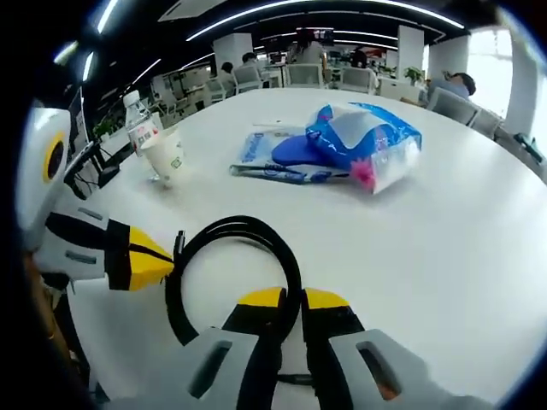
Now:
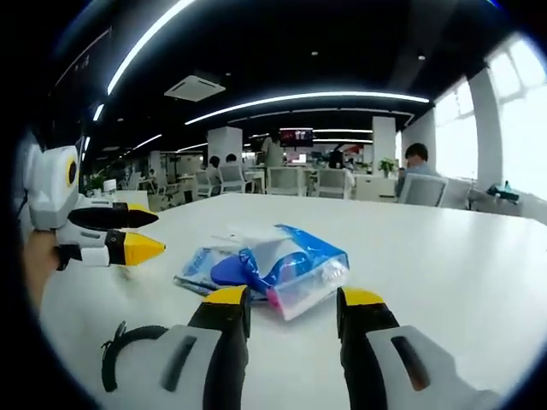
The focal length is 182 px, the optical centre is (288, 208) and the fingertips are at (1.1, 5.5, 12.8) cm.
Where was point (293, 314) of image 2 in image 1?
[381, 187]
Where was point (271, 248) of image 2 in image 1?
[356, 118]
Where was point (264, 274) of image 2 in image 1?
[353, 144]
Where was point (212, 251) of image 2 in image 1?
[266, 135]
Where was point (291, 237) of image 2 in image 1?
[370, 111]
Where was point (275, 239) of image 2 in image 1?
[358, 111]
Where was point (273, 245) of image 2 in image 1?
[357, 116]
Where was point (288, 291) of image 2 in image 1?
[381, 161]
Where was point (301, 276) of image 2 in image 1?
[391, 147]
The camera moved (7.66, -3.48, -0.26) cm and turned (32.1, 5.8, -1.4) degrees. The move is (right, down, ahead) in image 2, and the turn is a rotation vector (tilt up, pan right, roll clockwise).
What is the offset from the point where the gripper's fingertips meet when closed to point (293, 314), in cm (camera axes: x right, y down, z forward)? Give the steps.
In image 1: (381, 187)
Lens distortion: too large to triangulate
Depth ≈ 17.3 cm
Right of the camera ≈ 0.6 cm
Down from the camera ≈ 11.5 cm
From the fingertips = (right, down, depth) - fingertips = (0.6, 11.5, 17.3) - (1.1, 5.5, 12.8) = (-0.5, 6.0, 4.5) cm
Between the fingers? no
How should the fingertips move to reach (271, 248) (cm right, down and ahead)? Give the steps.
In image 1: (356, 118)
Lens distortion: too large to triangulate
Depth ≈ 21.1 cm
Right of the camera = (x - centre x) * depth / focal length = (271 - 288) * 21.1 / 182 = -2.0 cm
Down from the camera = (y - centre y) * depth / focal length = (248 - 208) * 21.1 / 182 = 4.6 cm
From the fingertips = (right, down, depth) - fingertips = (-2.0, 4.6, 21.1) - (1.1, 5.5, 12.8) = (-3.1, -0.9, 8.3) cm
Between the fingers? no
